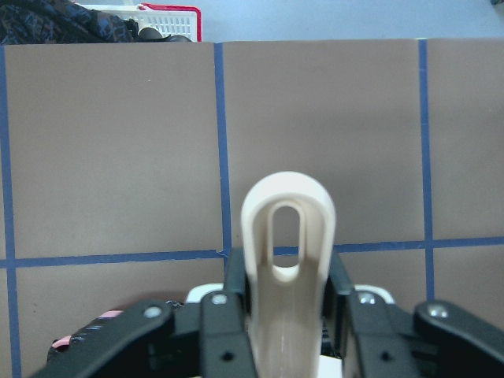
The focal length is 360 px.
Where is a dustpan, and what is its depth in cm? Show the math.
Position in the image: (289, 187)
Edges: (246, 274), (327, 274)
Size in pixels = 327 − 246 = 81 px
Actual size ≈ 2.9 cm
Depth = focal length × actual size ÷ size in pixels = 360 × 2.9 ÷ 81 = 12.9 cm
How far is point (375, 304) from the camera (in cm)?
10.2
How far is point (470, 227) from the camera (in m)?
0.43
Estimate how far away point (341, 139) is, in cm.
42.4
